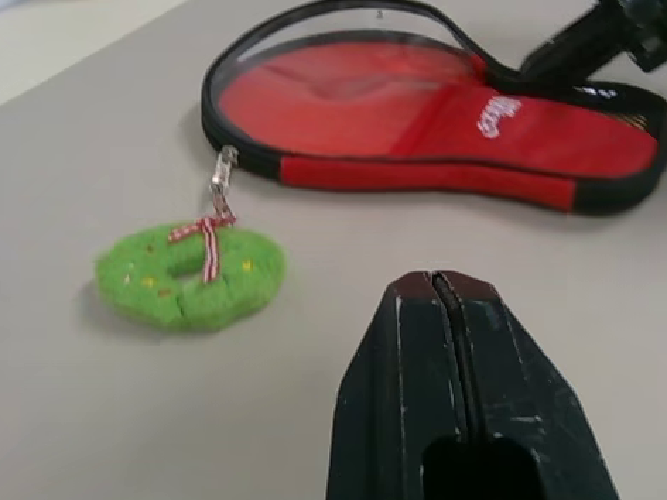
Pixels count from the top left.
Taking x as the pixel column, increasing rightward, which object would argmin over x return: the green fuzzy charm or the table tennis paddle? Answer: the green fuzzy charm
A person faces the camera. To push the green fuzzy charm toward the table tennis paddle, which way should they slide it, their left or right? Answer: left
